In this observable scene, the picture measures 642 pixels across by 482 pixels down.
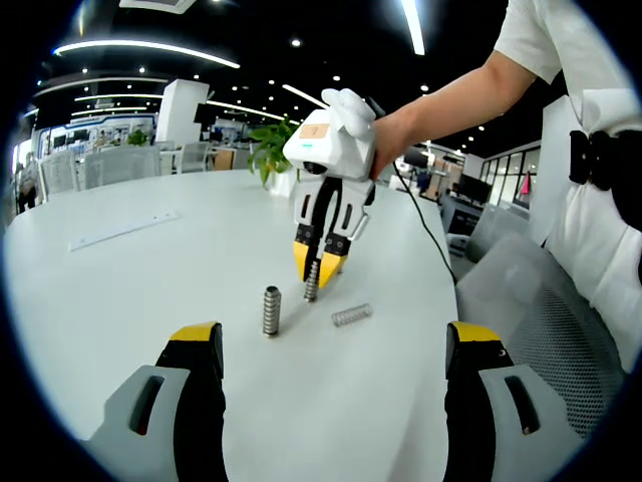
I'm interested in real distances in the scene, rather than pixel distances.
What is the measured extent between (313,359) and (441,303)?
23.6 centimetres

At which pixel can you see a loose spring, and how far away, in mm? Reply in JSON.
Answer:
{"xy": [351, 315], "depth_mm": 242}

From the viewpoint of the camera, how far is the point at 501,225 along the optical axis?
4.114ft

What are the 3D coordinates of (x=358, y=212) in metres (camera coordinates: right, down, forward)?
(0.029, -0.023, 0.212)

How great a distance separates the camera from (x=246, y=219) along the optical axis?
0.469m

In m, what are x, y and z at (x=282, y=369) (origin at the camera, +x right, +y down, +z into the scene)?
(-0.043, 0.121, 0.161)

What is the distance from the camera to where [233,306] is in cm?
21.7

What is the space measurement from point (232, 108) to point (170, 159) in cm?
439.4

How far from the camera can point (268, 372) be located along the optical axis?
0.154m

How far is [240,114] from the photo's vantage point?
554.6 cm

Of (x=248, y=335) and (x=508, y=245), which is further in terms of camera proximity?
(x=508, y=245)

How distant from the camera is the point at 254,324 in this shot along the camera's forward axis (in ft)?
0.664

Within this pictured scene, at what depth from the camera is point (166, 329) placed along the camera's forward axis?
0.153 meters

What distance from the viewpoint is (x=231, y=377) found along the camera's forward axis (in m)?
0.137

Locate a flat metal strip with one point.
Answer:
(121, 228)

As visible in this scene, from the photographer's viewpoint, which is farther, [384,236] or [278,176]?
[278,176]

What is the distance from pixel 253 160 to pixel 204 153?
259.0 cm

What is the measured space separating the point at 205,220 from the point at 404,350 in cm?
44.9

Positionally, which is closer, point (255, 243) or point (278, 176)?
point (255, 243)
